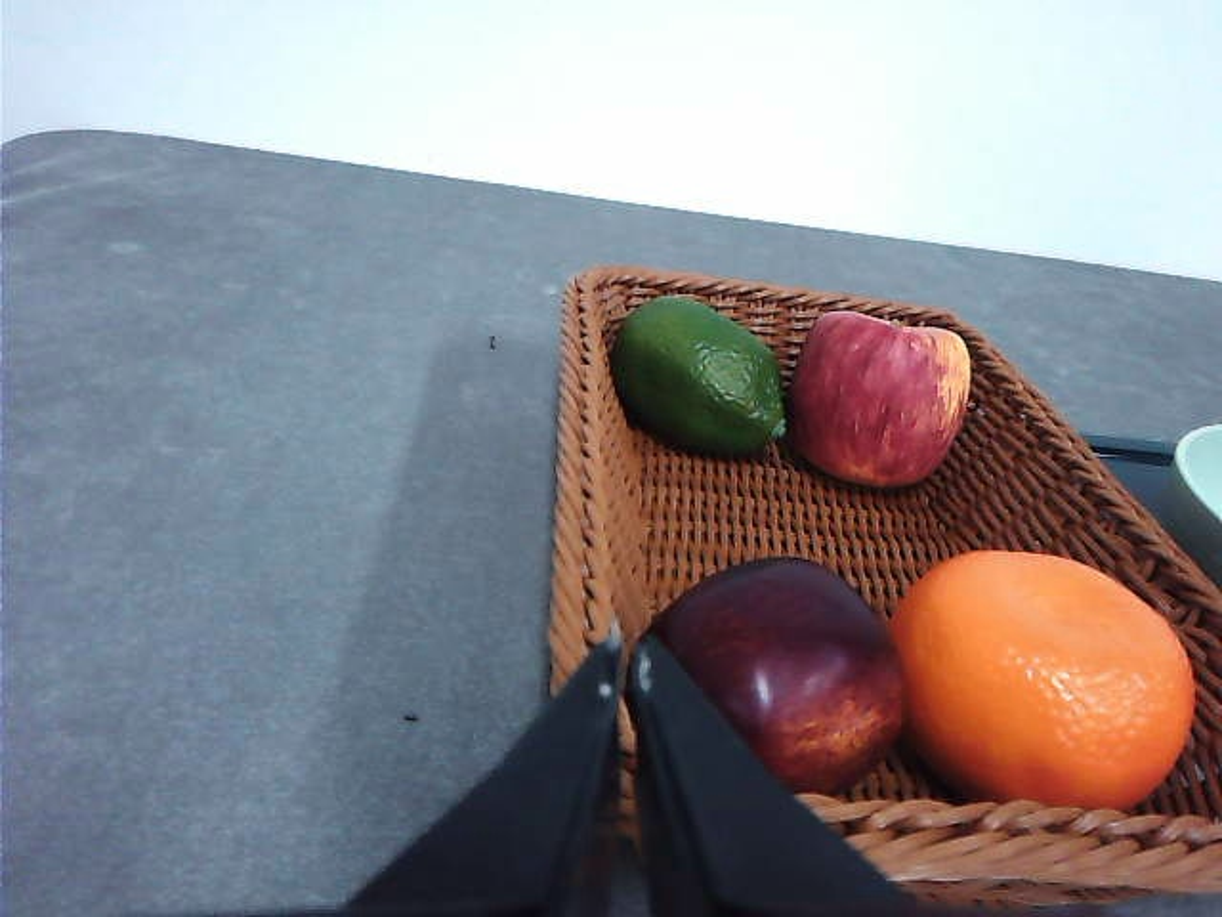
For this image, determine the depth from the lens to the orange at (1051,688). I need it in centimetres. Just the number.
21.0
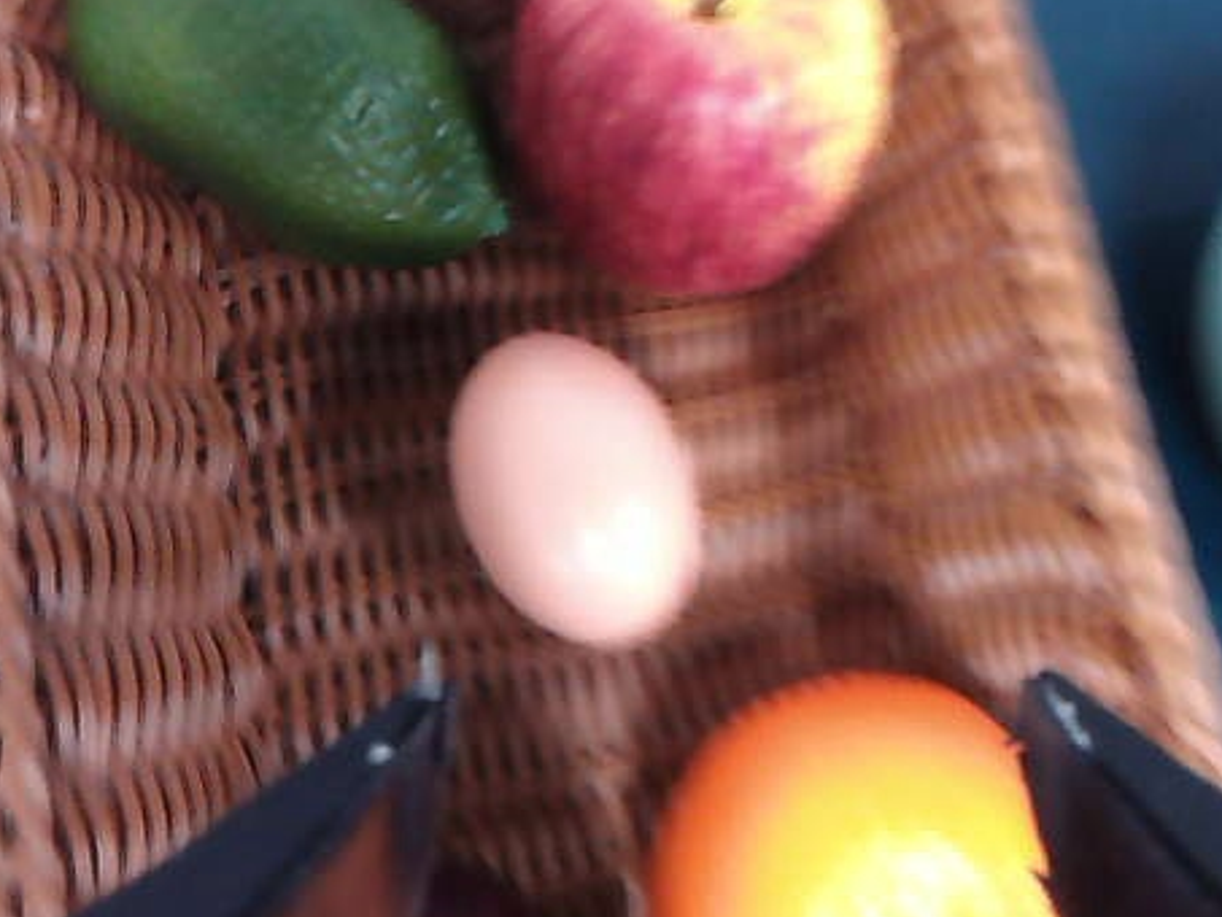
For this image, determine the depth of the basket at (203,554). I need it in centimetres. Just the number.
22.9
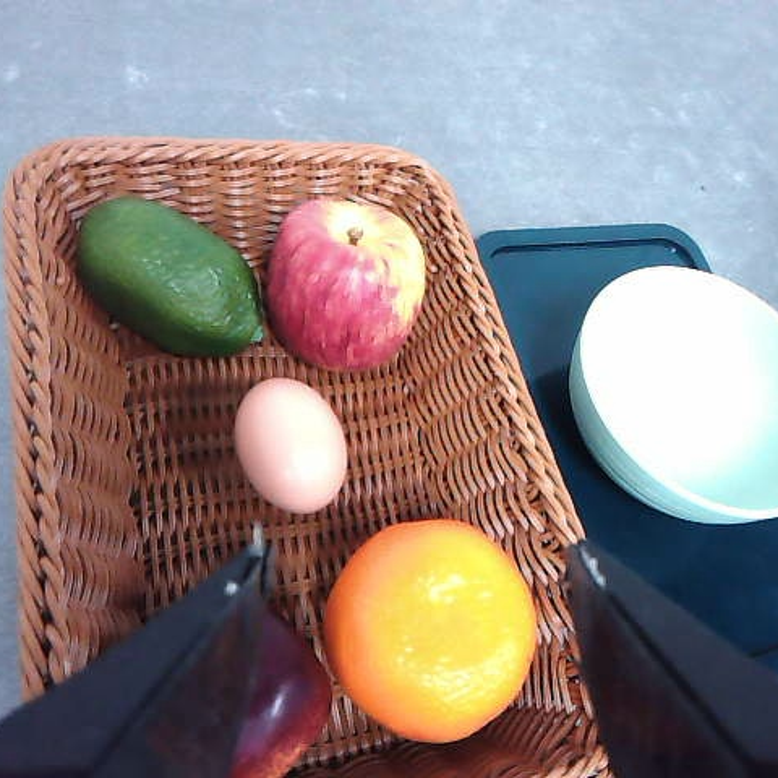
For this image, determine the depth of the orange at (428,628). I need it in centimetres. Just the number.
25.1
